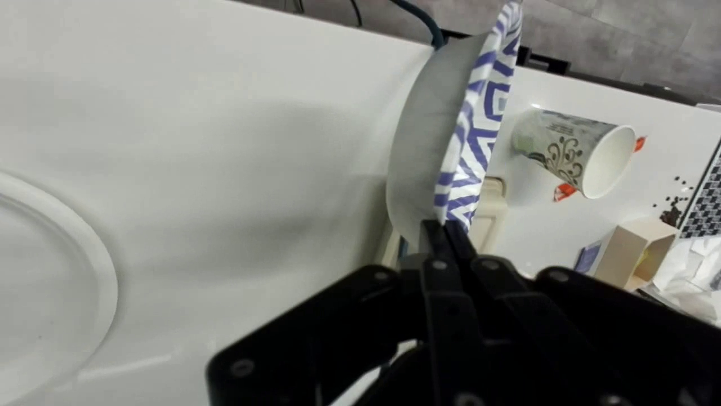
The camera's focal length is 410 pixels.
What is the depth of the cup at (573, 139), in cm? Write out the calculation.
Physical size: about 7.5 cm
Edges: (565, 181), (578, 116)
Apparent size = sqrt((578 - 565)^2 + (181 - 116)^2) = 66 px
Distance from the camera = focal length * physical size / apparent size = 410 * 7.5 / 66 = 46.6 cm
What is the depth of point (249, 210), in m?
0.375
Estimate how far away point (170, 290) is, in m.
0.373
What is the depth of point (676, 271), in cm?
116.5
